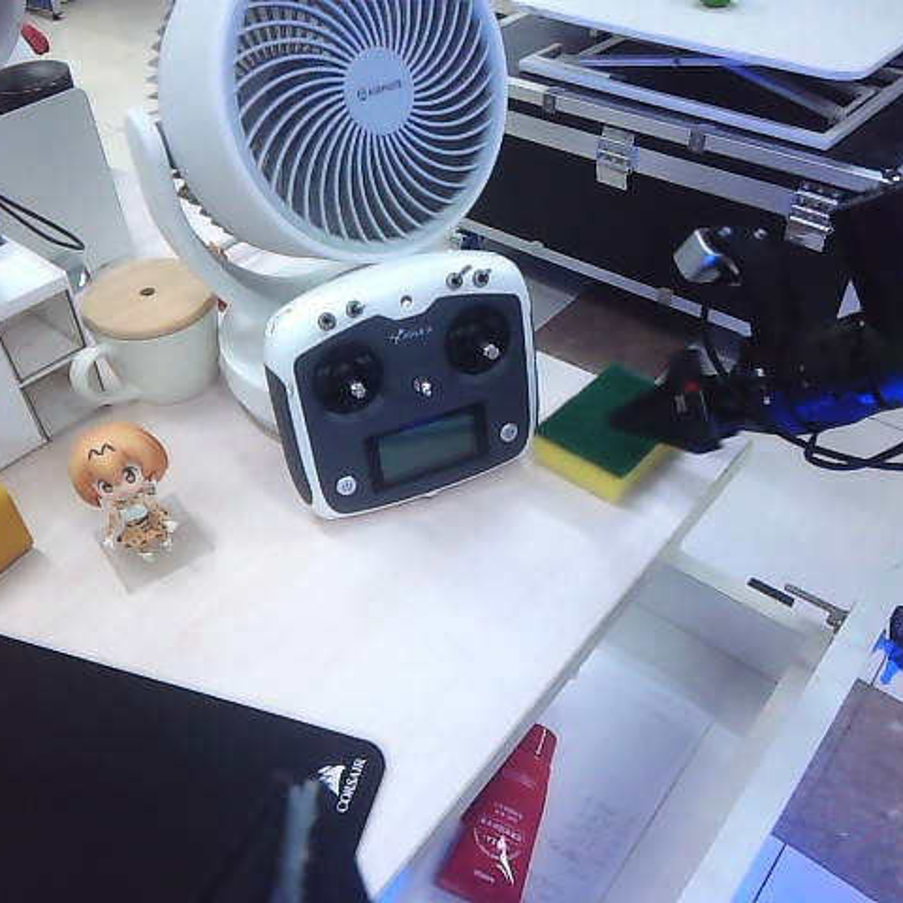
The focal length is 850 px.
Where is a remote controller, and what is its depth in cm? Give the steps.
Position in the image: (407, 386)
Opposite edges: (275, 412), (533, 350)
Span in the image = sqrt((533 - 275)^2 + (412 - 350)^2) = 265 px
Actual span: about 17.2 cm
Depth = focal length * actual span / span in the image = 850 * 17.2 / 265 = 55.2 cm
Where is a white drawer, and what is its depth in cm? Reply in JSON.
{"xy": [717, 725], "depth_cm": 61.8}
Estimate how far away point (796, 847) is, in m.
1.150
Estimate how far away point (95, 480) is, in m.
0.516
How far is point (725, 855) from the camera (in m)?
0.440
